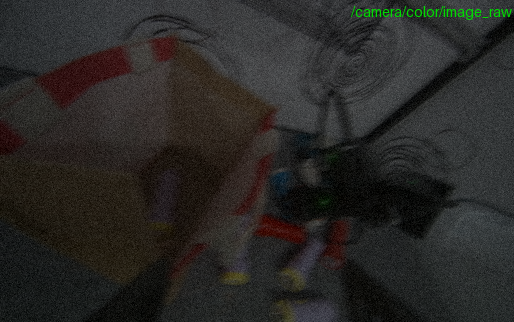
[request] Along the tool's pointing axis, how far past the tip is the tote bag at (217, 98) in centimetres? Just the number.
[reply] 22.8
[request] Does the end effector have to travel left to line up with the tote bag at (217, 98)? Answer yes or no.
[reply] Yes.
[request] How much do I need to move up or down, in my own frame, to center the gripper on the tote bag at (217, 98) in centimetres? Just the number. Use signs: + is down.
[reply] -4.6
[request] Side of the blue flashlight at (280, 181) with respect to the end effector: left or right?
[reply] right
